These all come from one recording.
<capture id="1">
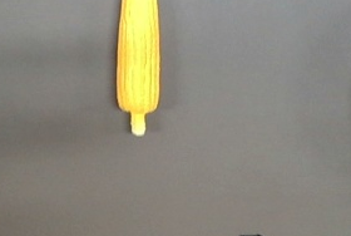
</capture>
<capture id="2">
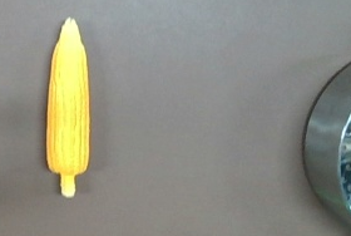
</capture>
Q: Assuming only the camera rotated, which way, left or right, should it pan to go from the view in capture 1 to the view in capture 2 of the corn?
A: Right.
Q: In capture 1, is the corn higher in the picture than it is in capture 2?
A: Yes.
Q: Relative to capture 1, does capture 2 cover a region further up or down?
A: Up.
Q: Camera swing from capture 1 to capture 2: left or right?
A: Right.
